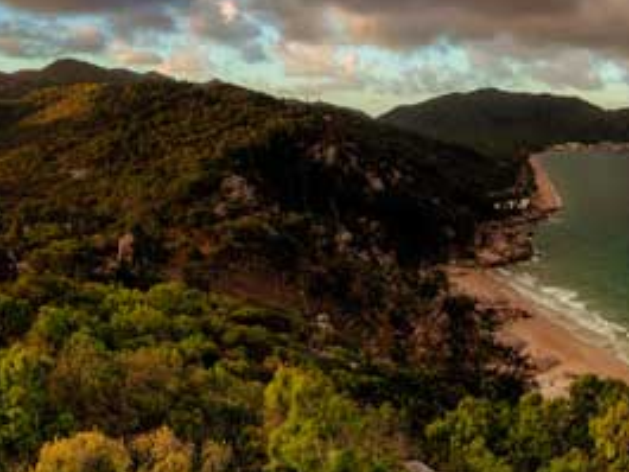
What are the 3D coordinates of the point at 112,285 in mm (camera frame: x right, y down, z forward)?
(-15045, 3746, 79007)

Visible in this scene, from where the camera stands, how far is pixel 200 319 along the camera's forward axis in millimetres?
65908

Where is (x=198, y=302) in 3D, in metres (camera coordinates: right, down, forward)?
(-7.90, 4.49, 72.16)

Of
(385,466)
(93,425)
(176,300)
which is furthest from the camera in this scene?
(176,300)

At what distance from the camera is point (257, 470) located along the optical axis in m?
30.9

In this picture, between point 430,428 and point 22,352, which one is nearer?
point 22,352

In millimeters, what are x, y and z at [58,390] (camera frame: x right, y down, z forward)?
(-8625, 5304, 35270)

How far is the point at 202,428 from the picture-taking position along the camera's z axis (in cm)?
3507

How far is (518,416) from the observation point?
44.8 m

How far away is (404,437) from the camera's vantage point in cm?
4272

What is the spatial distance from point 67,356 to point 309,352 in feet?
92.5

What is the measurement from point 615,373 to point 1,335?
47848 millimetres

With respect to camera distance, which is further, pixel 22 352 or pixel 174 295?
pixel 174 295

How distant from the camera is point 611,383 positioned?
52163 mm

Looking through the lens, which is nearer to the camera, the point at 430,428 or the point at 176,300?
the point at 430,428

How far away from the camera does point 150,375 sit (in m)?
38.5

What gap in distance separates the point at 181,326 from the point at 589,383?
21645 millimetres

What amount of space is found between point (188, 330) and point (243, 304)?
67.3 feet

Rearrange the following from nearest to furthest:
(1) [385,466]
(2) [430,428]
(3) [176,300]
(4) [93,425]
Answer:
(1) [385,466] → (4) [93,425] → (2) [430,428] → (3) [176,300]

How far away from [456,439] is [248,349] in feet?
69.2

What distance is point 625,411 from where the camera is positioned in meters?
40.8

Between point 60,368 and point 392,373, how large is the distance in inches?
1258

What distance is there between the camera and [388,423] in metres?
41.5
